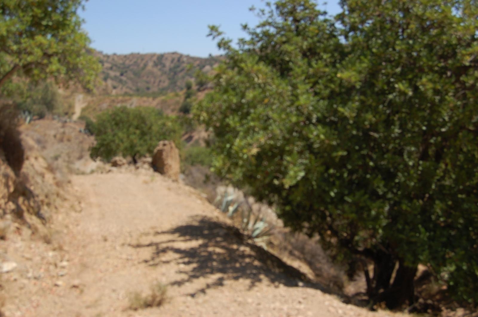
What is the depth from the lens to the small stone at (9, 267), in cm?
523.0
